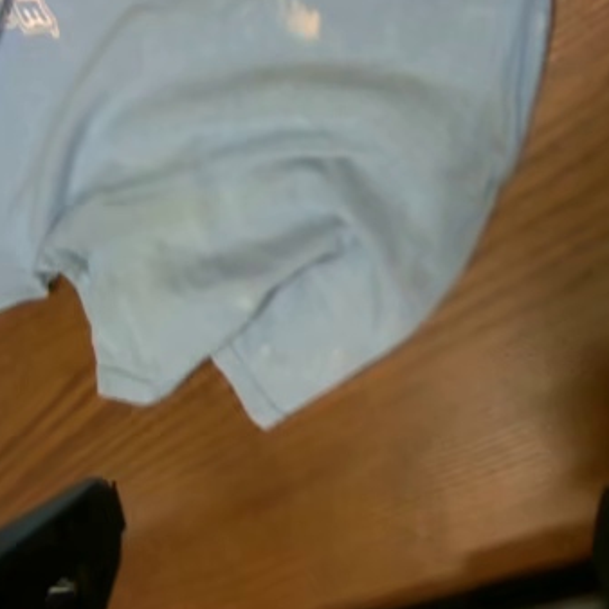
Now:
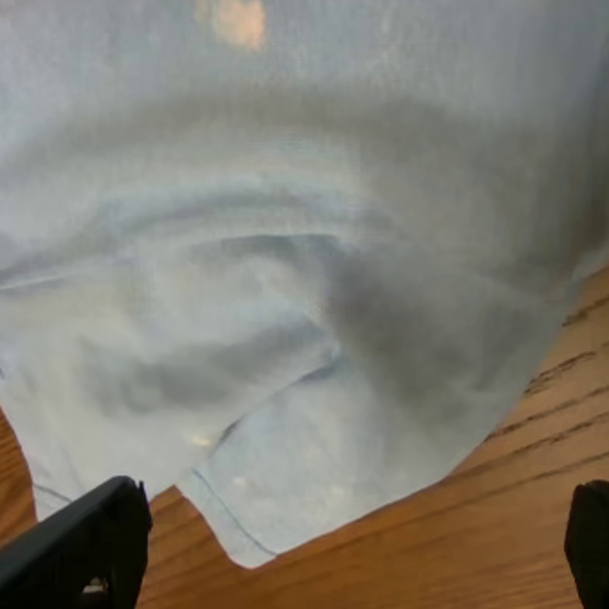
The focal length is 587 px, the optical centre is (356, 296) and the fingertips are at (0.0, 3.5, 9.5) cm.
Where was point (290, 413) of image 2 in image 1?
[309, 289]
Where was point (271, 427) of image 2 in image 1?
[293, 302]
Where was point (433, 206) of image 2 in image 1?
[414, 137]
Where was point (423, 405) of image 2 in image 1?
[402, 277]
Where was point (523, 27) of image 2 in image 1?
[465, 33]
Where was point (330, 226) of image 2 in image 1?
[350, 150]
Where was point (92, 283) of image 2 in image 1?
[178, 193]
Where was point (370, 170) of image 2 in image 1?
[377, 114]
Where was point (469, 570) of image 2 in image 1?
[431, 415]
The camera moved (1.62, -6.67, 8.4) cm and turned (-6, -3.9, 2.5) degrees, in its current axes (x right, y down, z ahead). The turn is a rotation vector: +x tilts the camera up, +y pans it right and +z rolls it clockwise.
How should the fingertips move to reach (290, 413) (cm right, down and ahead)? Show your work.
Same point in image 1: (309, 289)
Lens distortion: small
Without the rotation = (309, 289) rotated by (6, 3.9, -2.5) degrees = (347, 229)
Shift in y = 229 − 413 = -184 px
Pixels from centre = 229 − 296 = -67 px
Depth = (focal length × move down − pixels from centre × move ahead) / shift = (587 × (-6.67) − (-67) × 8.4) / (-184) = (-3915.29 − (-562.8)) / (-184) = -3352.49 / (-184) = 18.2 cm
Right of the camera = (x − centre x) × depth / focal length = (290 − 356) × 18.2 / 587 = -2.0 cm
Down from the camera = (y − centre y) × depth / focal length = (413 − 296) × 18.2 / 587 = 3.6 cm
Offset = (right, down, depth) − fingertips = (-2.0, 3.6, 18.2) − (0.0, 3.5, 9.5) = (-2.0, 0.1, 8.7) cm
If I closed now, would that point be between the fingertips? no
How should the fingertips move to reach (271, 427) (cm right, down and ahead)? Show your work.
Same point in image 1: (293, 302)
Lens distortion: small
Without the rotation = (293, 302) rotated by (6, 3.9, -2.5) degrees = (332, 242)
Shift in y = 242 − 427 = -185 px
Pixels from centre = 242 − 296 = -54 px
Depth = (focal length × move down − pixels from centre × move ahead) / shift = (587 × (-6.67) − (-54) × 8.4) / (-185) = (-3915.29 − (-453.6)) / (-185) = -3461.69 / (-185) = 18.7 cm
Right of the camera = (x − centre x) × depth / focal length = (271 − 356) × 18.7 / 587 = -2.7 cm
Down from the camera = (y − centre y) × depth / focal length = (427 − 296) × 18.7 / 587 = 4.2 cm
Offset = (right, down, depth) − fingertips = (-2.7, 4.2, 18.7) − (0.0, 3.5, 9.5) = (-2.7, 0.7, 9.2) cm
If I closed now, would that point be between the fingertips? no
